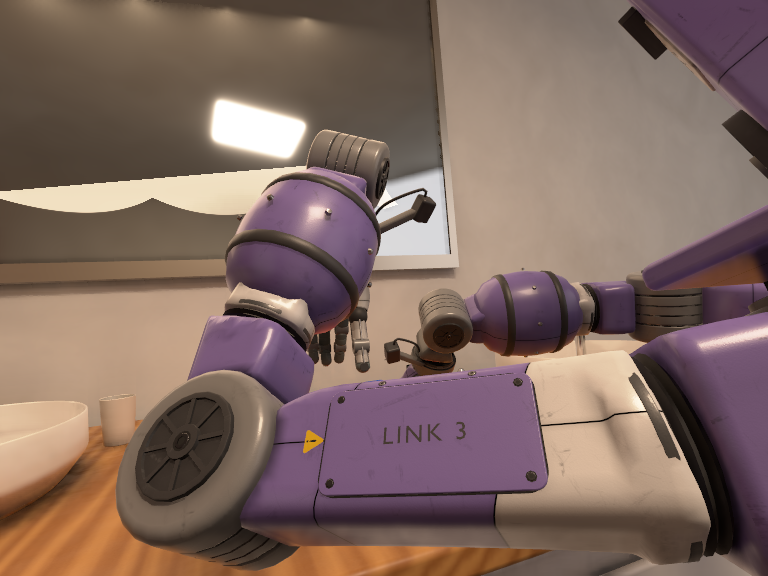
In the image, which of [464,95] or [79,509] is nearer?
[79,509]

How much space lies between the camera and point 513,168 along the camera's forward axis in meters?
1.835

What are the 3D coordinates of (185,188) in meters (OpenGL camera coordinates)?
(-0.605, 0.303, -1.318)

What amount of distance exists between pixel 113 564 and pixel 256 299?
1.233ft

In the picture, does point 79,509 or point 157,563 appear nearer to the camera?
point 157,563

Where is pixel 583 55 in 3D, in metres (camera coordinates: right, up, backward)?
(0.943, 1.099, -2.042)

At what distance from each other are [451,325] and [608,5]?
2370 millimetres

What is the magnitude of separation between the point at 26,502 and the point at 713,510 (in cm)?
81.6

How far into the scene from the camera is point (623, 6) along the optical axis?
7.132 feet

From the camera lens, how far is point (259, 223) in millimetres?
319

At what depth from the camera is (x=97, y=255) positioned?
1219 mm

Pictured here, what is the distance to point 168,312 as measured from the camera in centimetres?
130.9

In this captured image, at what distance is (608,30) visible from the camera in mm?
2119

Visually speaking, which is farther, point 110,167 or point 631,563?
point 110,167

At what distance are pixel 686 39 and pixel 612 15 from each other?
91.43 inches

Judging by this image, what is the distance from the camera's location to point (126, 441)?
0.940 meters

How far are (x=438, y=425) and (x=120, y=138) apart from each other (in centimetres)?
142.3

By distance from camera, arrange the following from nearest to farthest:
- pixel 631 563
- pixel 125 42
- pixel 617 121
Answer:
pixel 631 563 → pixel 125 42 → pixel 617 121

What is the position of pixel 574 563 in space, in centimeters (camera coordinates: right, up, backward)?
(24.7, -35.7, -56.0)

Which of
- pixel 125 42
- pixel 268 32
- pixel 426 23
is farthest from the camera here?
pixel 426 23

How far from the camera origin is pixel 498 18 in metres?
1.872

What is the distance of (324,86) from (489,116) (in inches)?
28.20

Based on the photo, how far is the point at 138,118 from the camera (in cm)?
128.6
